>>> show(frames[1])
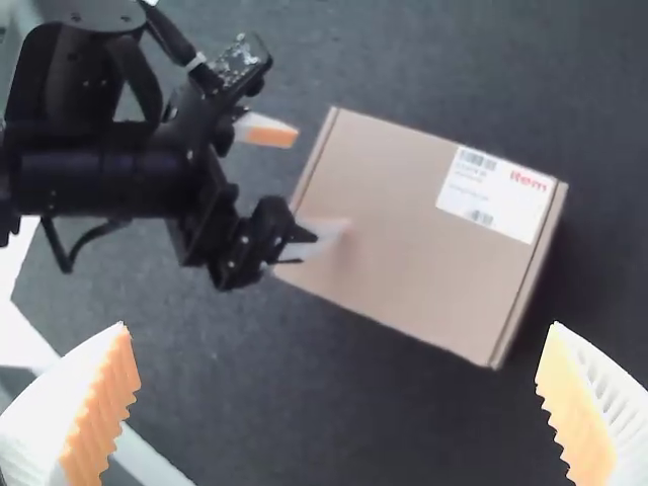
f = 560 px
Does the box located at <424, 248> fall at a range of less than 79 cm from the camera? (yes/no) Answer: yes
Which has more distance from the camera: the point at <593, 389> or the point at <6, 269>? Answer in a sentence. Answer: Of the point at <6, 269> and the point at <593, 389>, the more distant from the viewpoint is the point at <6, 269>.
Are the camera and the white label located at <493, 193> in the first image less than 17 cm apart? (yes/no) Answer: no
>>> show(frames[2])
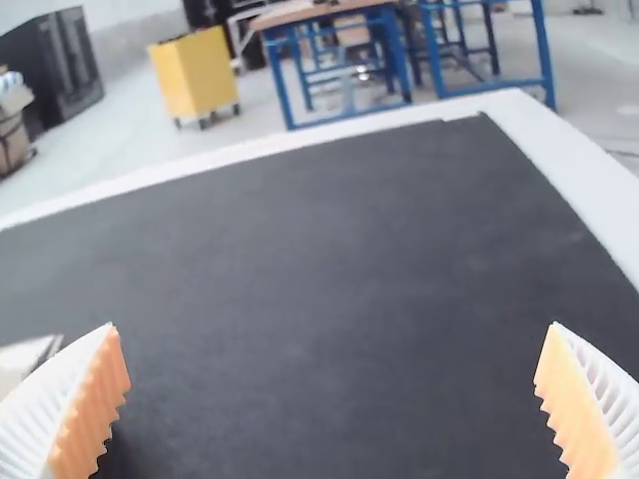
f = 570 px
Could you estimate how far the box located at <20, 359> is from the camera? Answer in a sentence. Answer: From where the picture was taken, the box located at <20, 359> is about 35.3 cm away.
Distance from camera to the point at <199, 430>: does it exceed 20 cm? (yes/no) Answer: yes
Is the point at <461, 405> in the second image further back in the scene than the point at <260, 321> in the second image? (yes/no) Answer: no
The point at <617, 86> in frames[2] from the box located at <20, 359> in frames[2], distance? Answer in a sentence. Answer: The 3D distance between the point at <617, 86> in frames[2] and the box located at <20, 359> in frames[2] comes to 382.2 cm.
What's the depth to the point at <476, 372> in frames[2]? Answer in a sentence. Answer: Along the camera's viewing axis, the point at <476, 372> in frames[2] is 37.3 cm out.
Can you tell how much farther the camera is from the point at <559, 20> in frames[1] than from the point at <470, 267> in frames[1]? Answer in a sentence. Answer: The depth of the point at <559, 20> in frames[1] minus the depth of the point at <470, 267> in frames[1] comes out to 9.7 cm.
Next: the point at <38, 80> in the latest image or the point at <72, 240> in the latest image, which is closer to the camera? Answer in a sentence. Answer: Weighing the point at <38, 80> in the latest image against the point at <72, 240> in the latest image for camera distance, the nearer is the point at <72, 240> in the latest image.
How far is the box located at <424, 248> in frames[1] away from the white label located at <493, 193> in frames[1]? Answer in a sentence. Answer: As the crow flies, the box located at <424, 248> in frames[1] to the white label located at <493, 193> in frames[1] is 5.7 cm.
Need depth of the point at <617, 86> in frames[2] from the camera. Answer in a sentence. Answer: The distance from the camera to the point at <617, 86> in frames[2] comes out to 322.4 cm.
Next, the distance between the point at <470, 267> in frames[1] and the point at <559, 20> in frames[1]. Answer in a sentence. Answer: The point at <470, 267> in frames[1] and the point at <559, 20> in frames[1] are 27.9 cm apart.
